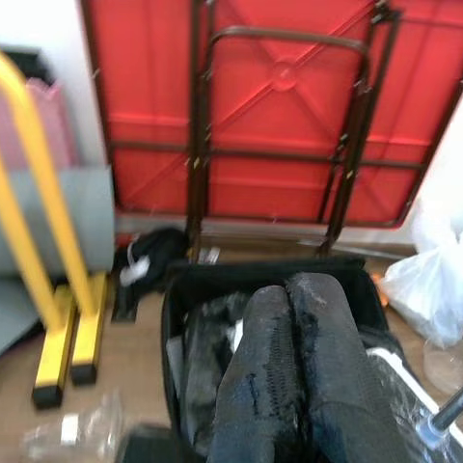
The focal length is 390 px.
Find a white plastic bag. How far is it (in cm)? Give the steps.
Location: (426, 286)
Endpoints: (416, 330), (443, 215)
Size in the image = sqrt((443 - 416)**2 + (330 - 215)**2) = 118 px
Physical size ~ 34.7 cm
Depth = focal length * physical size / size in the image = 390 * 34.7 / 118 = 114.7 cm
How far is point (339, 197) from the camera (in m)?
1.04
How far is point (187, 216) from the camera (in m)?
1.06
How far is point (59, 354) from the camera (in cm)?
93.7
